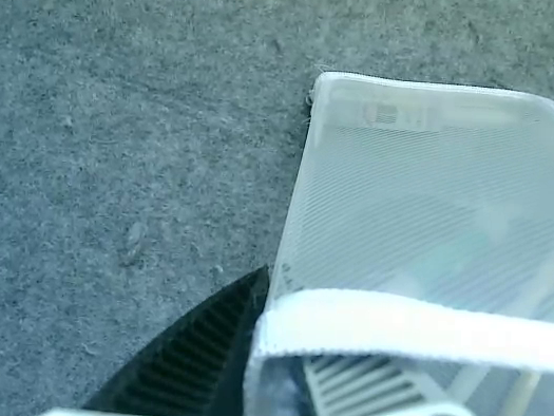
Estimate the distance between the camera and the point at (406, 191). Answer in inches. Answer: The depth is 9.8 inches.
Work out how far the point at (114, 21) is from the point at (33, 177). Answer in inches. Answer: Somewhere around 4.0 inches.
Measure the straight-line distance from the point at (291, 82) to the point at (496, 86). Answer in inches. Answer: About 4.6 inches.
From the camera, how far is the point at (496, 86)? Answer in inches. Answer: The depth is 10.7 inches.
